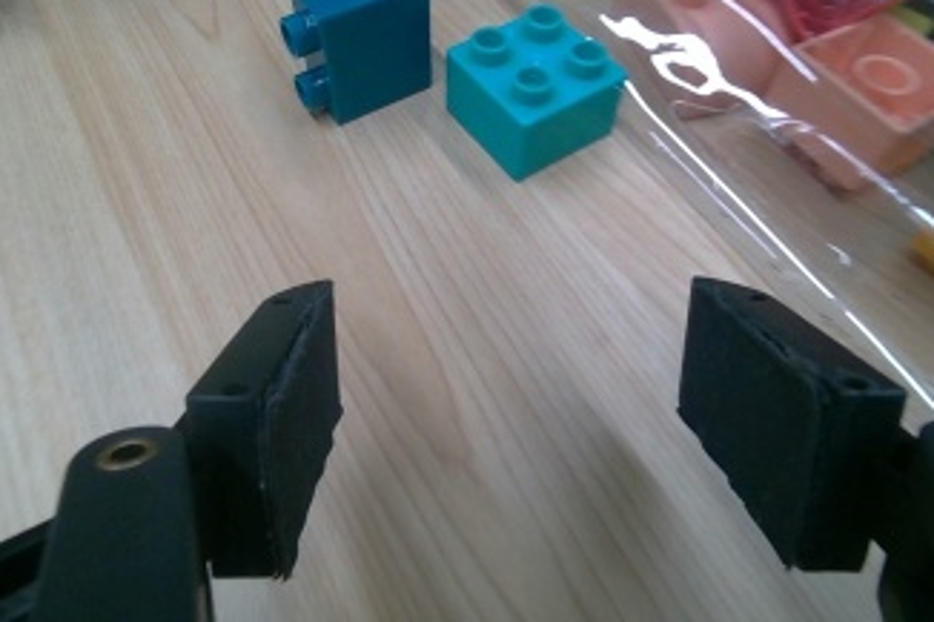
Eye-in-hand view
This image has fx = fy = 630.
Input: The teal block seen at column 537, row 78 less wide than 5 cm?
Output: yep
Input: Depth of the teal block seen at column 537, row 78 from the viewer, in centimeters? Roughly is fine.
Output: roughly 14 cm
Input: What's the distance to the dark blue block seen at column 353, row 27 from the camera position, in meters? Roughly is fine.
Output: roughly 0.14 m
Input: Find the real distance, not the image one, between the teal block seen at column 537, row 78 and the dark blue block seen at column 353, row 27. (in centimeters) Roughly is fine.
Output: roughly 4 cm
